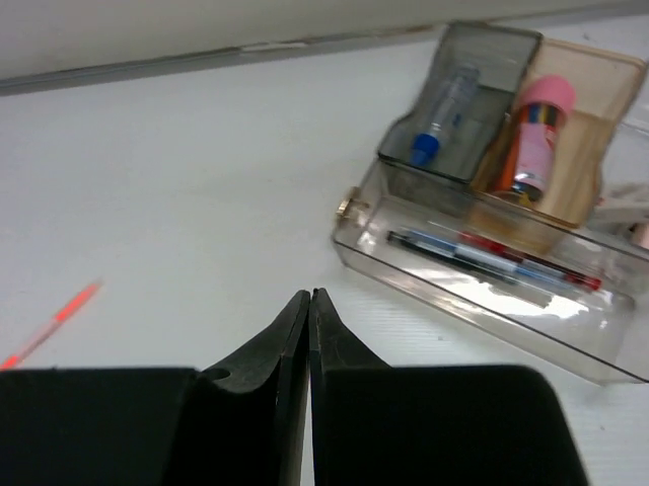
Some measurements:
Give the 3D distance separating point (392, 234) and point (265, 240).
12.0 cm
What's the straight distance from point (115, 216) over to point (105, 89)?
19.3 cm
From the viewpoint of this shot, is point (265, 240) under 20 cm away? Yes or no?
No
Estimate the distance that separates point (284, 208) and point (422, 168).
14.4 cm
